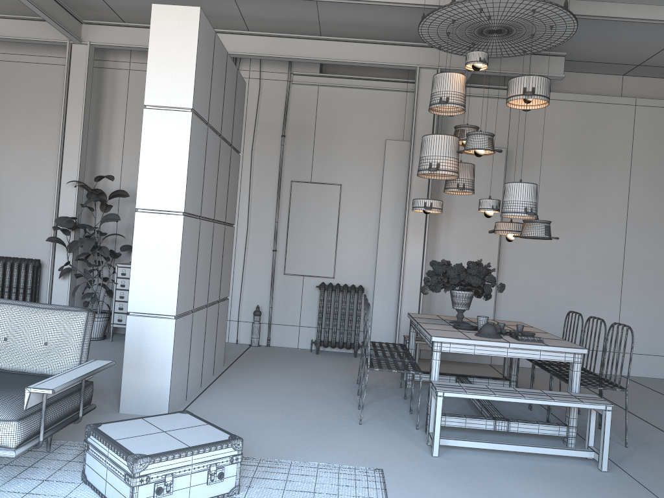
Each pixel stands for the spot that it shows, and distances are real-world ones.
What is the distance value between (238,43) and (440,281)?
4.24 meters

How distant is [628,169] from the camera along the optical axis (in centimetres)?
801

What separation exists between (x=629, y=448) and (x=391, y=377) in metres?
2.66

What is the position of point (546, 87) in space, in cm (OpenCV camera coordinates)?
(203, -152, 544)

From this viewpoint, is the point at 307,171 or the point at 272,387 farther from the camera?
the point at 307,171

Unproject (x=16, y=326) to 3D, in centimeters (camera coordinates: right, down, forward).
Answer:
(-197, 48, 358)

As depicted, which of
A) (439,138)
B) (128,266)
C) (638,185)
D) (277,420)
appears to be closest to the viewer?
(277,420)

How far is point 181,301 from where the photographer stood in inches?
183

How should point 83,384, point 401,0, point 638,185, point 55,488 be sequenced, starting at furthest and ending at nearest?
point 638,185
point 401,0
point 83,384
point 55,488

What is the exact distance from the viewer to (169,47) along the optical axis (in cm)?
454

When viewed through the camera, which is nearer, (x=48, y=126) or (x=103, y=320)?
(x=103, y=320)

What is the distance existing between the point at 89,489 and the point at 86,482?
8cm

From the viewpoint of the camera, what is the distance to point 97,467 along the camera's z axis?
3.11 metres

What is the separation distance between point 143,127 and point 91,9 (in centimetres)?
408

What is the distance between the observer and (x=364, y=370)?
5.18 m

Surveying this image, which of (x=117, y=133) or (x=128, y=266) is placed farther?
(x=117, y=133)

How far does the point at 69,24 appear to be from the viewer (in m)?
7.25

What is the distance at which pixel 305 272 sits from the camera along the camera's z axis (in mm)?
8118

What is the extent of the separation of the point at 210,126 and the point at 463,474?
3516 mm

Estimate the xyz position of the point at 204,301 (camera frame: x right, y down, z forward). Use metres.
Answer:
(-1.20, 0.50, 5.42)

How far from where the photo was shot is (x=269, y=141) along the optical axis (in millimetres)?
8154

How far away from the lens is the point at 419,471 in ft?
12.5

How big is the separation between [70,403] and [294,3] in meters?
5.32
